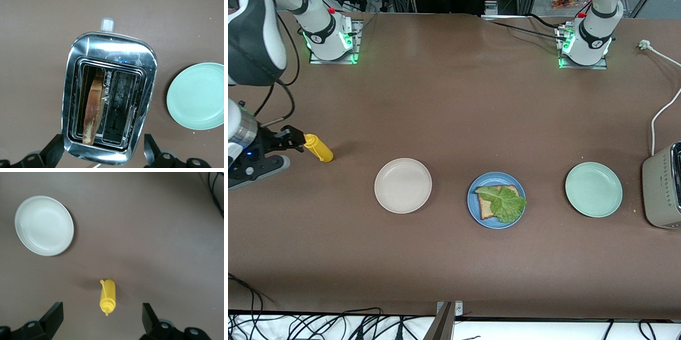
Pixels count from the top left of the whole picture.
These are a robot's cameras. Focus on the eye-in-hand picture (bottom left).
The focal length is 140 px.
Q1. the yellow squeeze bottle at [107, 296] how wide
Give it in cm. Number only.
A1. 4.7

